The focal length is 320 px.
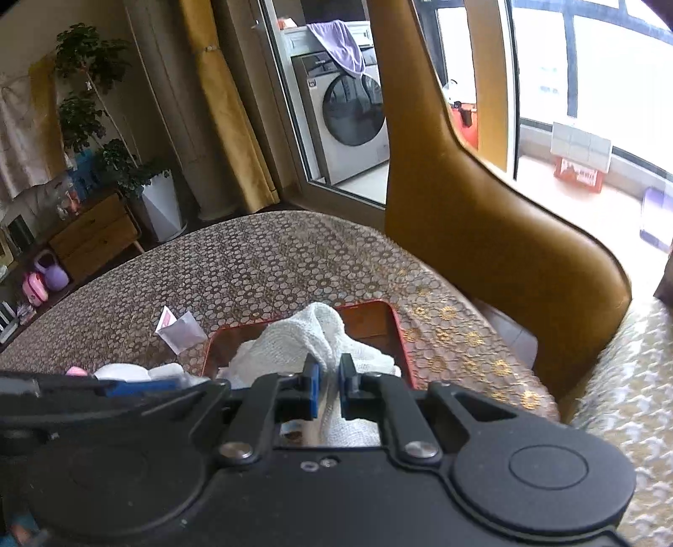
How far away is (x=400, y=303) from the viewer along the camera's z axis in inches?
13.42

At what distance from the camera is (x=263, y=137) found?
140.1cm

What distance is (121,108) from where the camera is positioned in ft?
3.93

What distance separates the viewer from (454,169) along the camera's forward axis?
1.803ft

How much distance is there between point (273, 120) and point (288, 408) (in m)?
1.53

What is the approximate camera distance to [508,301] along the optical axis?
20.68 inches

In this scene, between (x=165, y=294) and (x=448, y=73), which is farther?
(x=448, y=73)

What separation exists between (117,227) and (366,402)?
1.76m

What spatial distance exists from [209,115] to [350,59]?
0.79 metres

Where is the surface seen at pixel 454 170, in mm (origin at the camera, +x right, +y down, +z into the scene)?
(240, -226, 550)

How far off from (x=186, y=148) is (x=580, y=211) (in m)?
2.07

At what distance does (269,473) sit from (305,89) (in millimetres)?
1652

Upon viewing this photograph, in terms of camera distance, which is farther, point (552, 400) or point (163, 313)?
point (163, 313)

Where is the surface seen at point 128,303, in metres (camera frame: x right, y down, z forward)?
(-0.355, 0.030, 0.465)

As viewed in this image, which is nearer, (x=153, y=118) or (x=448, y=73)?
(x=153, y=118)

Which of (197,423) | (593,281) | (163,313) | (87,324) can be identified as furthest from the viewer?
(87,324)

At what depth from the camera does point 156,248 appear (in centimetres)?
58.7

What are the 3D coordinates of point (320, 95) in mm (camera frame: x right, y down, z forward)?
(-55, -983, 1403)

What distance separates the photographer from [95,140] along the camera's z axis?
1226mm

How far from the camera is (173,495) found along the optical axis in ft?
0.14

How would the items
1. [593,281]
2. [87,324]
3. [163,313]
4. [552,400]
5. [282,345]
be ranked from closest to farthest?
[282,345] < [552,400] < [163,313] < [593,281] < [87,324]

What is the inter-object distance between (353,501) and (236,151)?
1569 millimetres

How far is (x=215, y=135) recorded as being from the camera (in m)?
1.40
